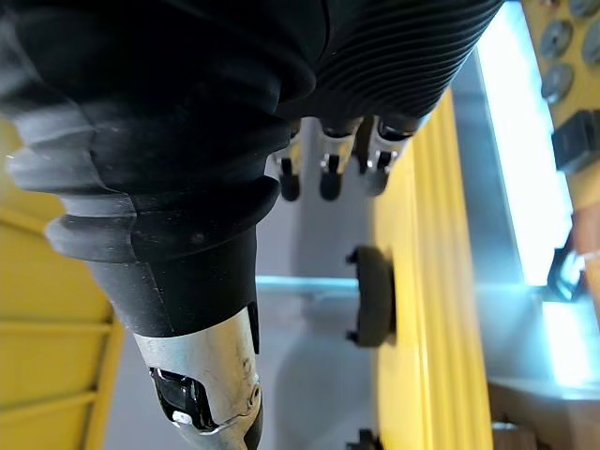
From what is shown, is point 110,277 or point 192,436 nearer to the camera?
point 110,277

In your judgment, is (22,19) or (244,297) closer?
(22,19)

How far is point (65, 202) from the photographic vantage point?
0.188 feet

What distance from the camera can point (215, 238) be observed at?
0.061 metres

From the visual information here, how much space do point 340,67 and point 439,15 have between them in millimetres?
25

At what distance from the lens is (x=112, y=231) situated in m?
0.057

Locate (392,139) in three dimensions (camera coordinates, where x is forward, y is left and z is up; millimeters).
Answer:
(137, -49, 48)

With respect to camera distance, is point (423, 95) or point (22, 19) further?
point (423, 95)

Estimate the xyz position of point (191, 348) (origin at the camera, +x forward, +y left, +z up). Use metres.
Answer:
(0.077, 0.027, -0.030)

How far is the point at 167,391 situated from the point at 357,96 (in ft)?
0.345

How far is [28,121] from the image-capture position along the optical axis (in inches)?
1.87

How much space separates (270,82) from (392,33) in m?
0.034

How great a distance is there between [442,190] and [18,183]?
406 mm

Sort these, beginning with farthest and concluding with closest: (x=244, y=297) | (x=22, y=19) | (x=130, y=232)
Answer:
(x=244, y=297) > (x=130, y=232) > (x=22, y=19)

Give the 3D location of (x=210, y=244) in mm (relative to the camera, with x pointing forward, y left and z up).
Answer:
(61, 18, -2)

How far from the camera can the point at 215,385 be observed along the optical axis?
0.084 metres

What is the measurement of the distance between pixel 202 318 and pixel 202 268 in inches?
0.60

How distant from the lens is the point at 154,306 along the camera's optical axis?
6.9 centimetres

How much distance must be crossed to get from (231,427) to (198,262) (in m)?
0.062

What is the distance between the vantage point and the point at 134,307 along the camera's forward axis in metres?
0.069

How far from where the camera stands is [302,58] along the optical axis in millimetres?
57

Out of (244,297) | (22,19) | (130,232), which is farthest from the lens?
(244,297)

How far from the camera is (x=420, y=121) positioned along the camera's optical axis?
0.107 metres
